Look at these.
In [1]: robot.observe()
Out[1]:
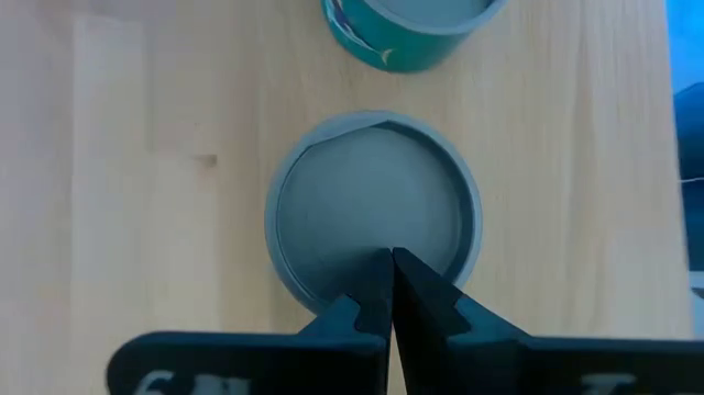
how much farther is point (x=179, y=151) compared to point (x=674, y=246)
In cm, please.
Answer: 7.5 centimetres.
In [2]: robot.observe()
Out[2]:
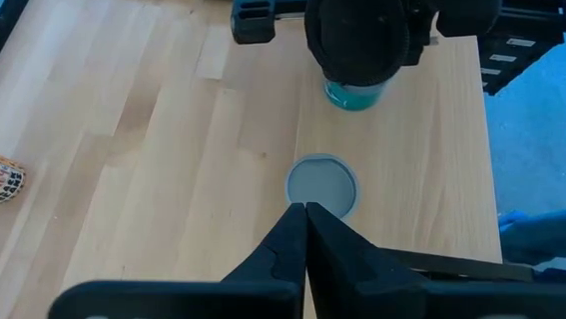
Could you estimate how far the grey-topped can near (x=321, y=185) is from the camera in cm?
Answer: That's 28.8 centimetres.
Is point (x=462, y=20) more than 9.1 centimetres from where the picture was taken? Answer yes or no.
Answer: yes
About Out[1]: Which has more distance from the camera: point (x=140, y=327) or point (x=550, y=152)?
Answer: Looks like point (x=140, y=327).
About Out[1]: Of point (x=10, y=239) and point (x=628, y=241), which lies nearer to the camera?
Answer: Point (x=628, y=241).
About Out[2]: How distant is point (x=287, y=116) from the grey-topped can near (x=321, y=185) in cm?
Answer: About 23.8 centimetres.
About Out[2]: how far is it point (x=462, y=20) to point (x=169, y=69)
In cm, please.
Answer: Close to 44.2 centimetres.
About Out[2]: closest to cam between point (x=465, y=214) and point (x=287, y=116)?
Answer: That's point (x=465, y=214).
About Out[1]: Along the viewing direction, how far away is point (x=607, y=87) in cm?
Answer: Depth: 15.2 centimetres.
